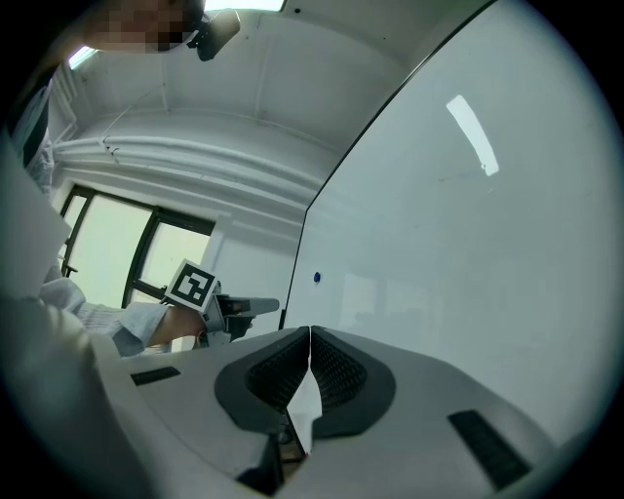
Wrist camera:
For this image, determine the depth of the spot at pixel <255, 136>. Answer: About 152.5 centimetres.
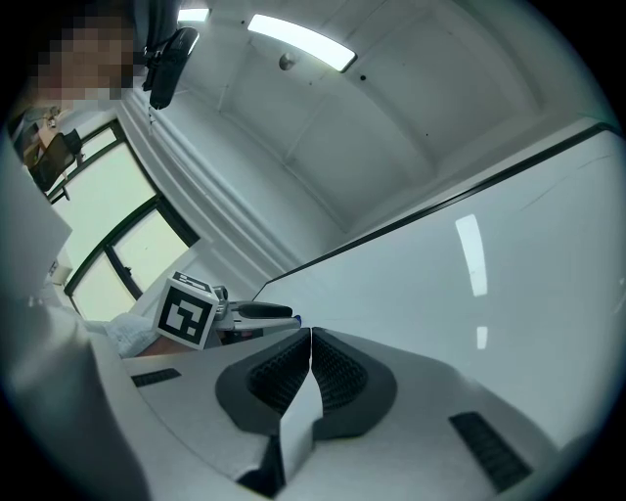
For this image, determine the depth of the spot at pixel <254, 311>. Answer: About 23.5 centimetres.
